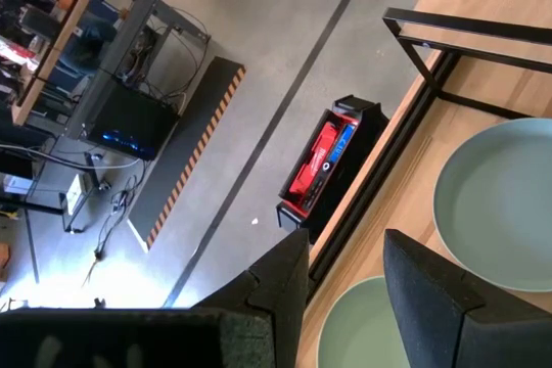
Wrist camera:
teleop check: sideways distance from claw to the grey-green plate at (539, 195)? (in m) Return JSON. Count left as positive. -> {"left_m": -0.228}
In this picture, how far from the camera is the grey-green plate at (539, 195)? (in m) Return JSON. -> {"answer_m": 0.358}
